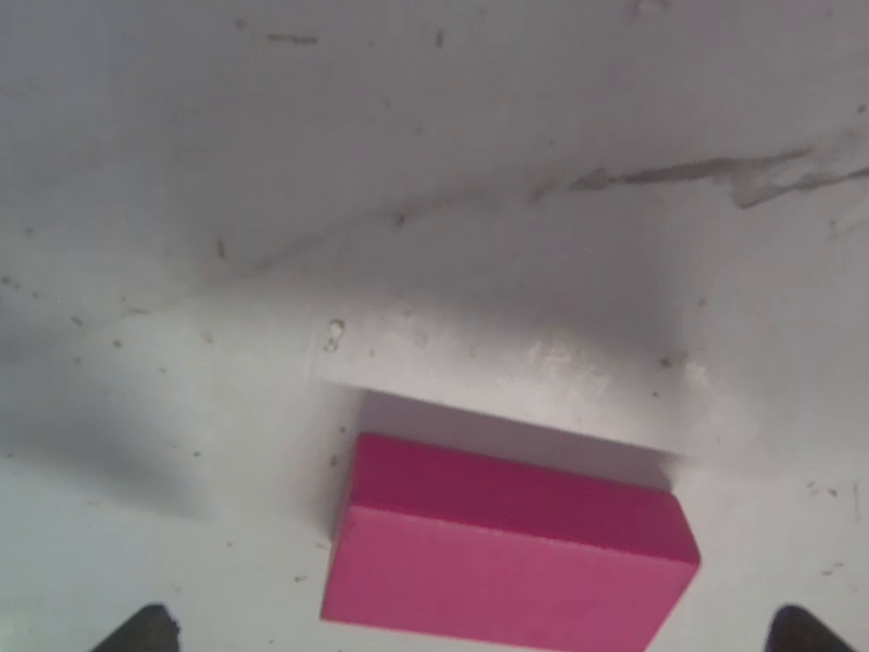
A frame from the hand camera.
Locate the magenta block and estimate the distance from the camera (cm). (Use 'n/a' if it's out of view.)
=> (501, 562), 9.7 centimeters
